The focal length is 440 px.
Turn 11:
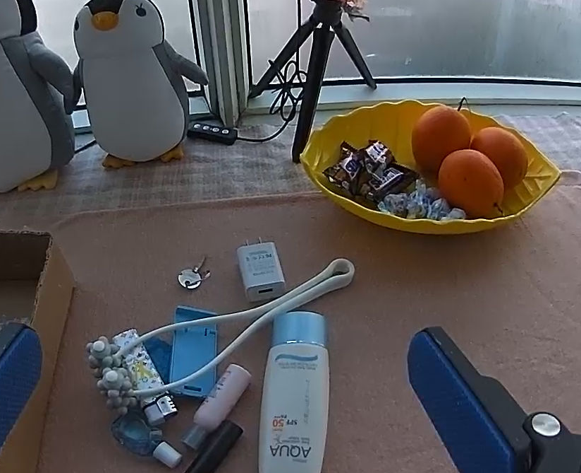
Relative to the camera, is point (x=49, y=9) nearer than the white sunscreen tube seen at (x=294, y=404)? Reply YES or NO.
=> NO
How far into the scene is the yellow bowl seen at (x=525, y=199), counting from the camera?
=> about 17.6 inches
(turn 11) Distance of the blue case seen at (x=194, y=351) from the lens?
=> about 13.0 inches
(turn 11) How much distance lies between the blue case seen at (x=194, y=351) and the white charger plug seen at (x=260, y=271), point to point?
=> about 3.5 inches
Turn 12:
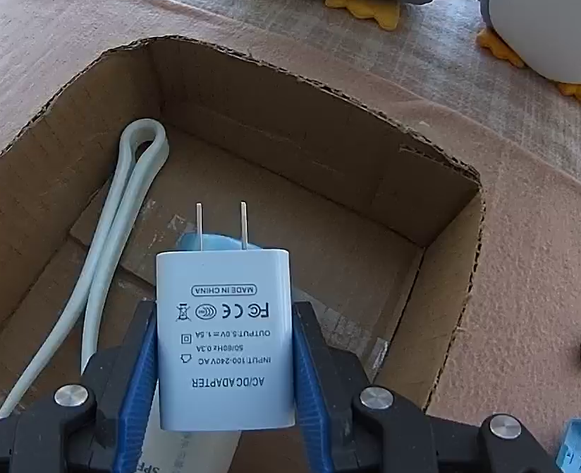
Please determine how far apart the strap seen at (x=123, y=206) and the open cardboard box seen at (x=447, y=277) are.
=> about 5.4 inches
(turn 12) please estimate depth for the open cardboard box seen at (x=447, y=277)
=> about 6.1 inches
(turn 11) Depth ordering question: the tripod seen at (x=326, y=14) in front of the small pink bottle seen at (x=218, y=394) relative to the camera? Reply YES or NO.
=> NO
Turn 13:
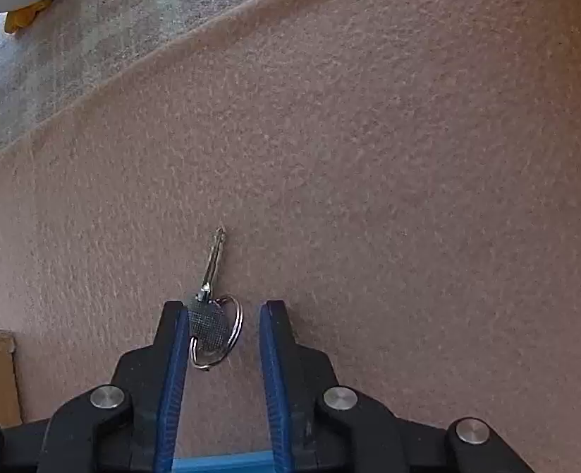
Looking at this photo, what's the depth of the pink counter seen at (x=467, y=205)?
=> about 4.4 inches
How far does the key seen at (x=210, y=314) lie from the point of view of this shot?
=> about 5.3 inches
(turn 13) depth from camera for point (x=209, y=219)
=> about 5.6 inches
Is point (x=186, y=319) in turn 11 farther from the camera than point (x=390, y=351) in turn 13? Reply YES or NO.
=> YES
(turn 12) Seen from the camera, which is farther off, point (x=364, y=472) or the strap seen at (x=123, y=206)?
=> the strap seen at (x=123, y=206)
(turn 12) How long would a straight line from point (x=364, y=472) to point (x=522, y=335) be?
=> about 6.6 inches
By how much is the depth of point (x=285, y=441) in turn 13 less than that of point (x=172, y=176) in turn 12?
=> 5.2 inches
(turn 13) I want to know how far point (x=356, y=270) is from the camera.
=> about 4.8 inches
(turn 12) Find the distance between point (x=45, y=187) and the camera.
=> about 6.5 inches
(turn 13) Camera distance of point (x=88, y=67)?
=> about 7.0 inches
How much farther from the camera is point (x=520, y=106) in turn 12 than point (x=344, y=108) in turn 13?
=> 5.5 inches
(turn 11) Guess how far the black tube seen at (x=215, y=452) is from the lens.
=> about 10.6 inches
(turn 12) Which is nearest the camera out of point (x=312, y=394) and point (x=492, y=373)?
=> point (x=312, y=394)
